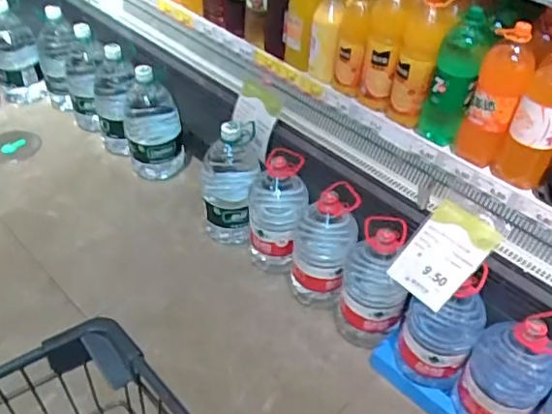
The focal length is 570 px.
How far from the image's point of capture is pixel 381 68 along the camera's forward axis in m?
1.295

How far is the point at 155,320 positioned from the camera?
1339 mm

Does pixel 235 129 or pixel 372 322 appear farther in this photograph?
pixel 235 129

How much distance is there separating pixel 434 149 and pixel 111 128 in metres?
1.038

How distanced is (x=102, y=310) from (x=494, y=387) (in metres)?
0.864

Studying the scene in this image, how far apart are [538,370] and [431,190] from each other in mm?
419

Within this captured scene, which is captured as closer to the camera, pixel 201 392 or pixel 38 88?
pixel 201 392

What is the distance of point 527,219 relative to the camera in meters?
1.167

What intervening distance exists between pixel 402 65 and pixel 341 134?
0.231 metres

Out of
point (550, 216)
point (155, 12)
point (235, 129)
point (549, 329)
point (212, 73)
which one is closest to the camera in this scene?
point (549, 329)

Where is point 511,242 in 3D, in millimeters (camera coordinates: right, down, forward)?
(467, 70, 1124)

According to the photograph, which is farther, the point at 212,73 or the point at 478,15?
the point at 212,73

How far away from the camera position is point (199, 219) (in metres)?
1.600

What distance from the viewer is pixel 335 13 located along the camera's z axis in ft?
4.363

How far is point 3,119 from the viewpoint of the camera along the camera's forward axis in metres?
2.067

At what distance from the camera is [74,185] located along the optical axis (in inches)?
70.95

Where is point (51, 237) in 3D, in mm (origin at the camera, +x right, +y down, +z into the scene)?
(-617, 84, 1560)

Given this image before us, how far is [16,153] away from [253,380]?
1233mm

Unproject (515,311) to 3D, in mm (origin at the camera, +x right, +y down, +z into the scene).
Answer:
(483, 212, 1143)

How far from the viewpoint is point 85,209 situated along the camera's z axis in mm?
1799

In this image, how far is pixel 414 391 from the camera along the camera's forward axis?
4.194 ft

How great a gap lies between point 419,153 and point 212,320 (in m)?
0.644

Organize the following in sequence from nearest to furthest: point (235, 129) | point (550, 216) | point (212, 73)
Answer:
1. point (550, 216)
2. point (235, 129)
3. point (212, 73)
